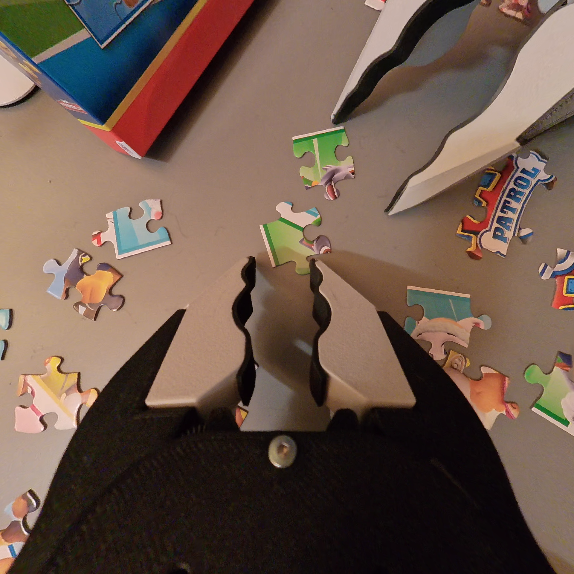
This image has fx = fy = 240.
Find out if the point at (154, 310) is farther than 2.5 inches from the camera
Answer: Yes
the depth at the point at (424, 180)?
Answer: 12.8 centimeters
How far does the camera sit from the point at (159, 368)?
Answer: 7.2 centimeters
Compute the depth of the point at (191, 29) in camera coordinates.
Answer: 14.3 centimeters
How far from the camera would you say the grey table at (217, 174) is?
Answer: 16.6 centimeters
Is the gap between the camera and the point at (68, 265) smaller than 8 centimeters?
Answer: No
